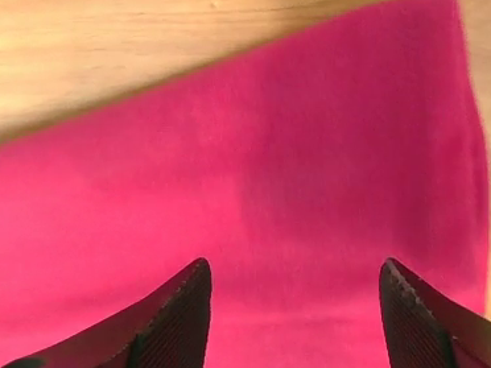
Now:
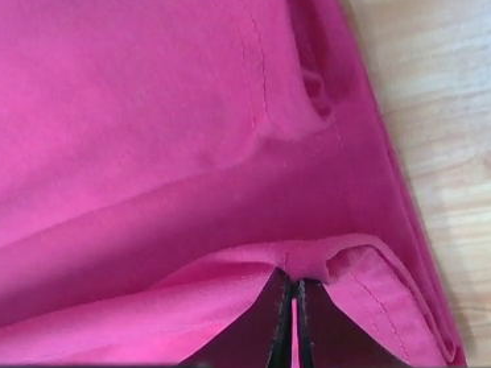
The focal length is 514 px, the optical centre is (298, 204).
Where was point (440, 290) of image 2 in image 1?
hidden
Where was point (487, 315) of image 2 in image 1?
hidden
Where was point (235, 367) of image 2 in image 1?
on the gripper
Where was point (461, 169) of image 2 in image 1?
out of view
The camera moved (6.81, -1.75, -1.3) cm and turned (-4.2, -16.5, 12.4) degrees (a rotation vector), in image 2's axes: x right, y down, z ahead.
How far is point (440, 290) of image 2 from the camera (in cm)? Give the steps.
Same point in image 1: hidden, so can't triangulate
Depth by eye ≈ 18.5 cm
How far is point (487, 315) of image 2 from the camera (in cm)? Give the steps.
Same point in image 1: hidden, so can't triangulate
Depth by eye ≈ 19.1 cm
